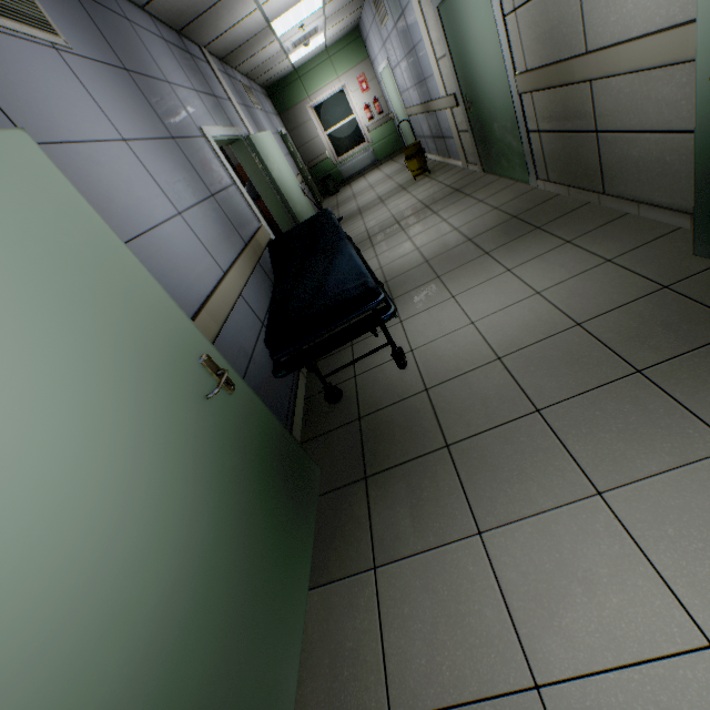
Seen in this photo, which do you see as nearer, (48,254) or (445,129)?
(48,254)

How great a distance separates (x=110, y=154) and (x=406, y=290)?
8.41 ft

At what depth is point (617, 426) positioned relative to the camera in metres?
1.59

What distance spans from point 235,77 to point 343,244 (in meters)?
6.18

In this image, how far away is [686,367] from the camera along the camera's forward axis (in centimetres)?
165

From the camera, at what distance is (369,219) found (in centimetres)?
668

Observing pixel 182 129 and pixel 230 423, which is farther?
pixel 182 129

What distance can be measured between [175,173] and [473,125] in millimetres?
4304

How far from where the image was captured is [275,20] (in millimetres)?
5797

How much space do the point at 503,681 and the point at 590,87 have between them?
142 inches

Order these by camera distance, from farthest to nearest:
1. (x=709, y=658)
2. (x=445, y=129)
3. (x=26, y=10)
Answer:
(x=445, y=129), (x=26, y=10), (x=709, y=658)

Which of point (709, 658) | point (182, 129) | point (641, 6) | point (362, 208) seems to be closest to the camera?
point (709, 658)

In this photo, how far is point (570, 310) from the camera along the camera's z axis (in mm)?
2293

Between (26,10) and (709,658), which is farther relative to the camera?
(26,10)

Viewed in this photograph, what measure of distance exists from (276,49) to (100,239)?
327 inches

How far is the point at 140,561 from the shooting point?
1.02 metres

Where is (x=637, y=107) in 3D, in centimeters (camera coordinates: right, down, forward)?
(185, -163, 233)

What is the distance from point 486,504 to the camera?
160cm

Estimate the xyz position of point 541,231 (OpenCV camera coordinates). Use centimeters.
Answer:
(171, -113, 325)

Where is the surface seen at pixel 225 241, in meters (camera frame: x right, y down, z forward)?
(-1.08, -0.95, 2.96)

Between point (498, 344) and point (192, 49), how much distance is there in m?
5.52

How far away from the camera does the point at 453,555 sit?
1.50m

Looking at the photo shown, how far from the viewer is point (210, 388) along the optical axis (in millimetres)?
1566
